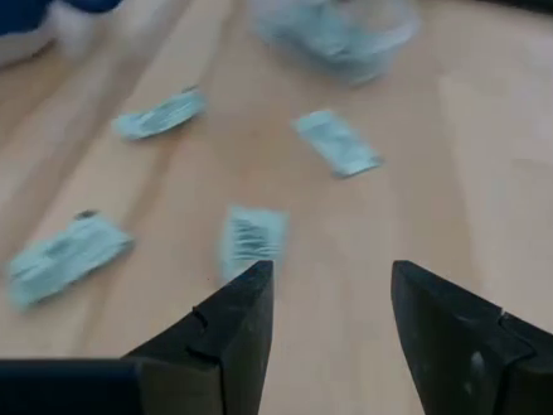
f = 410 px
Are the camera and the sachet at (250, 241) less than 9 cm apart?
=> no
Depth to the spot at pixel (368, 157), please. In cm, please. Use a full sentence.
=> The image puts the spot at pixel (368, 157) at a depth of 27.4 cm.
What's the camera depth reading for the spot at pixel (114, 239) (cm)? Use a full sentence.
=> The scene depth at the spot at pixel (114, 239) is 20.3 cm.
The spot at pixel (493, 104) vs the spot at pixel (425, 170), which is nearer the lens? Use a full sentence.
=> Depth-wise, of the spot at pixel (493, 104) and the spot at pixel (425, 170), the nearer is the spot at pixel (425, 170).
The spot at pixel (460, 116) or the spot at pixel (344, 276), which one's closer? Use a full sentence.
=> Of the spot at pixel (344, 276) and the spot at pixel (460, 116), the lower depth value goes to the spot at pixel (344, 276).
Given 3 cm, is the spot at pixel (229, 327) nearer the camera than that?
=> no
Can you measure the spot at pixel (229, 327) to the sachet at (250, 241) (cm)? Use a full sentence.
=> The 3D distance between the spot at pixel (229, 327) and the sachet at (250, 241) comes to 14.0 cm.
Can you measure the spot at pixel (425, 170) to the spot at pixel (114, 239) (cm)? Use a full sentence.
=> As the crow flies, the spot at pixel (425, 170) to the spot at pixel (114, 239) is 19.7 cm.
